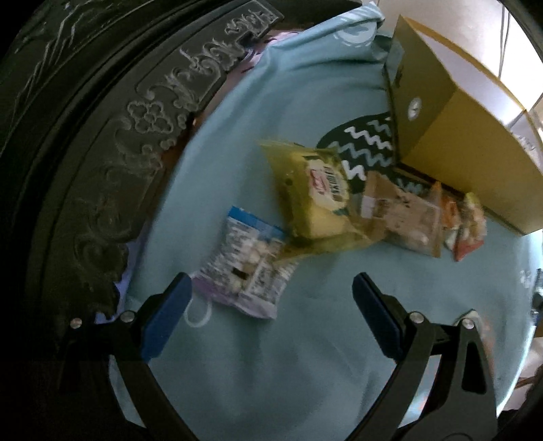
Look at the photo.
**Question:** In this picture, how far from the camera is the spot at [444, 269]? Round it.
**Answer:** 15 cm

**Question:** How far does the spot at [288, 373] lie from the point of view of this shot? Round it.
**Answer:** 14 cm

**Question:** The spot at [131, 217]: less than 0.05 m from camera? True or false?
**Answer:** false

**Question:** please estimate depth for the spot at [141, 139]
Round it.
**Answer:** 12 cm

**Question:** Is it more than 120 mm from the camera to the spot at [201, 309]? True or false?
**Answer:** true

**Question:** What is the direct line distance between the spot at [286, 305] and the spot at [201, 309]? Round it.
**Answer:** 7 cm

